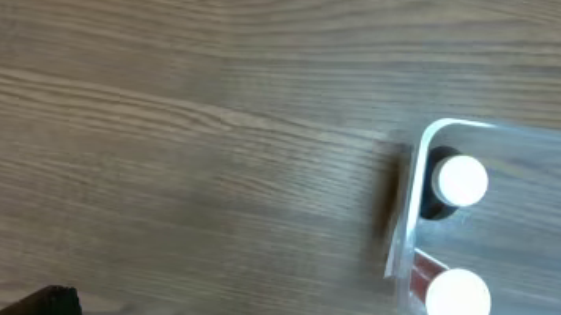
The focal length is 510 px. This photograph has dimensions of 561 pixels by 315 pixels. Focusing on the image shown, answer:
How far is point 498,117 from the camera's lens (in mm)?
409

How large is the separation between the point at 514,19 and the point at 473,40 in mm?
41

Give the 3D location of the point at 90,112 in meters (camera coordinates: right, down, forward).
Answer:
(-0.149, -0.036, 0.417)

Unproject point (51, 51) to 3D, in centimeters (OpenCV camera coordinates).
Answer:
(-18.2, -8.5, 42.1)

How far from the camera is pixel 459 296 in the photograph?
26.2 cm

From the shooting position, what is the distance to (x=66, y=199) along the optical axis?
0.412 m

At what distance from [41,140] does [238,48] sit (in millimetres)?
170

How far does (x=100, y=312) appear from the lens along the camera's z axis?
1.329 feet

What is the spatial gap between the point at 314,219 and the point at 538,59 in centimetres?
23.0

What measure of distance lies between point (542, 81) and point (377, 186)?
0.166 meters

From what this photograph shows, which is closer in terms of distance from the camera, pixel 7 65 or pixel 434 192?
pixel 434 192

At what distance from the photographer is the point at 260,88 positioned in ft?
1.359

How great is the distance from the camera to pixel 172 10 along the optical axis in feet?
1.380

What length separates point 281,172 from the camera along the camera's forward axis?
1.342ft

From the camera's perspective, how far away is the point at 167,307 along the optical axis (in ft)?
1.326

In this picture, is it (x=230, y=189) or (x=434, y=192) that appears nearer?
(x=434, y=192)

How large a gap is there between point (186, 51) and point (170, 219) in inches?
5.30

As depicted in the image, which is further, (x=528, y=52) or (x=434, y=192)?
(x=528, y=52)

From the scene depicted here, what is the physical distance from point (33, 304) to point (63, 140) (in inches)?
13.95

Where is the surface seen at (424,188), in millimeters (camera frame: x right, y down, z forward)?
(92, 20, 322)

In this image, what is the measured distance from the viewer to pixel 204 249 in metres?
0.406
